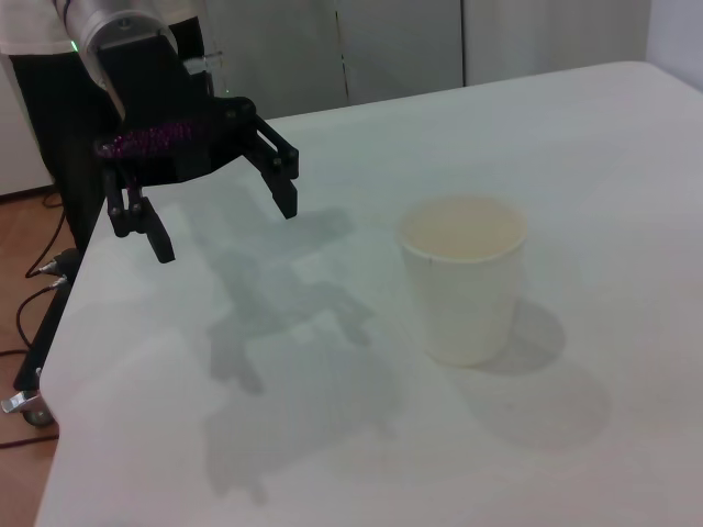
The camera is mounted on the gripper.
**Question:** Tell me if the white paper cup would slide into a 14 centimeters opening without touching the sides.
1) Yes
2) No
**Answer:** 1

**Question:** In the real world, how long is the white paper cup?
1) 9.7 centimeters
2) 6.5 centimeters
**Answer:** 1

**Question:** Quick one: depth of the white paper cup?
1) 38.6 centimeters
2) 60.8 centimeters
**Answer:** 1

